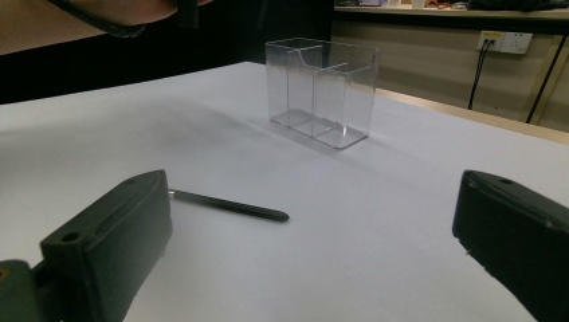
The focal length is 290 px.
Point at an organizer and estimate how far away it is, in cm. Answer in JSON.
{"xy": [321, 71], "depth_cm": 30.1}
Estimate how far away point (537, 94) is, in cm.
118.5
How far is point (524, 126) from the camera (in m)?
0.42
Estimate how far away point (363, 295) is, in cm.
17.1
